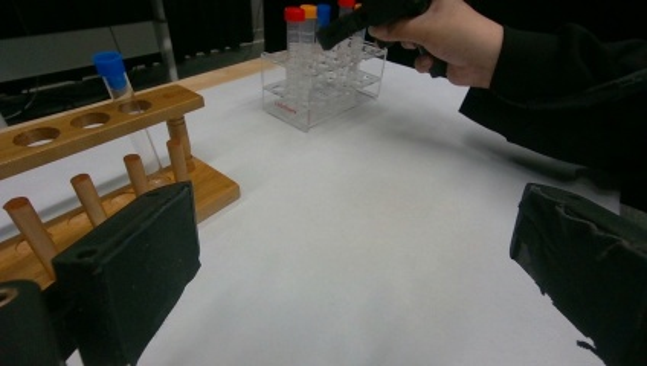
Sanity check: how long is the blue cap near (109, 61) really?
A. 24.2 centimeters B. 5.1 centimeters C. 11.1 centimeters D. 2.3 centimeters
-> D
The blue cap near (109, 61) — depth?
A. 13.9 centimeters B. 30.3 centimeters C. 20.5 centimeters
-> C
